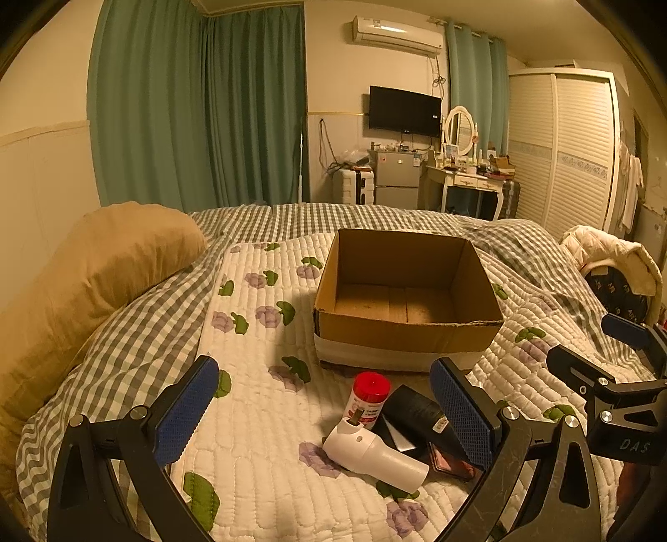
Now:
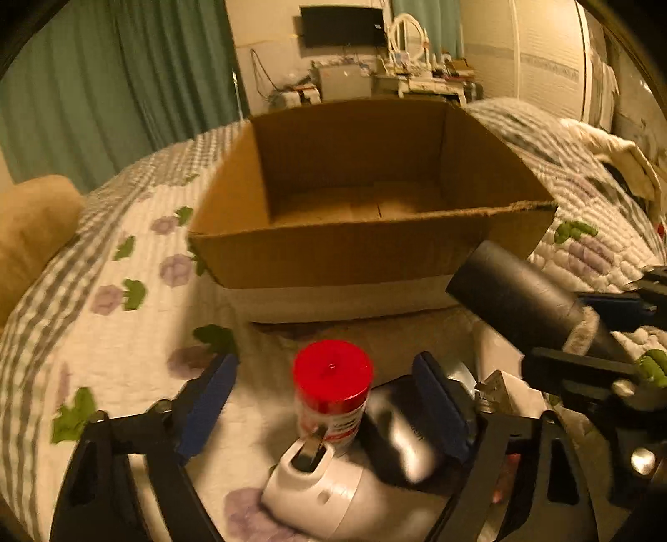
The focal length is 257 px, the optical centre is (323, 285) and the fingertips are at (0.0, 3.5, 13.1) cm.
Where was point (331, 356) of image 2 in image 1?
[372, 378]
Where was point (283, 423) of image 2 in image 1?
[332, 418]
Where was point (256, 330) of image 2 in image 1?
[320, 366]
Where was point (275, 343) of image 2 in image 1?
[331, 376]
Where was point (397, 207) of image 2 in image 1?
[418, 307]
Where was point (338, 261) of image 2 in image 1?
[381, 336]
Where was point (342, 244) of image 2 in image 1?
[384, 329]
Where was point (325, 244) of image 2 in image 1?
[378, 328]
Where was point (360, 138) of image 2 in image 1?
[404, 258]
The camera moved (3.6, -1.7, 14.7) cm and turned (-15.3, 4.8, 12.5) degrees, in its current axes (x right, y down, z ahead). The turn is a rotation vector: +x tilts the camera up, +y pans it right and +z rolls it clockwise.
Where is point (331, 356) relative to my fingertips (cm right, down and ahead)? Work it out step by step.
Match in image 1: (372, 378)
Lens distortion: too large to triangulate
Depth by eye ≈ 11.4 cm
Right of the camera = (x − centre x) × depth ÷ focal length = (331 − 323) × 11.4 ÷ 257 = 0.4 cm
Down from the camera = (y − centre y) × depth ÷ focal length = (356 − 285) × 11.4 ÷ 257 = 3.1 cm
From the fingertips = (right, down, depth) − fingertips = (0.4, 3.1, 11.4) − (0.0, 3.5, 13.1) = (0.4, -0.4, -1.7) cm
If I closed now, would that point be between the fingertips? yes
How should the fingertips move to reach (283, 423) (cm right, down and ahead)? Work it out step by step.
Match in image 1: (332, 418)
Lens distortion: large, but it has little effect on this depth
With the camera's turn undone = (332, 418) rotated by (15.3, -4.8, -12.5) degrees = (330, 338)
Disparity in y = 338 − 423 = -85 px
Pixels from centre = 338 − 285 = 53 px
Depth = (focal length × move down − pixels from centre × move ahead) ÷ disparity = (257 × (-1.7) − 53 × 14.7) ÷ (-85) = (-436.9 − 779.1) ÷ (-85) = -1216 ÷ (-85) = 14.3 cm
Right of the camera ≈ -2.5 cm
Down from the camera ≈ 8.6 cm
From the fingertips = (right, down, depth) − fingertips = (-2.5, 8.6, 14.3) − (0.0, 3.5, 13.1) = (-2.5, 5.1, 1.2) cm
If I closed now, would that point be between the fingertips? no
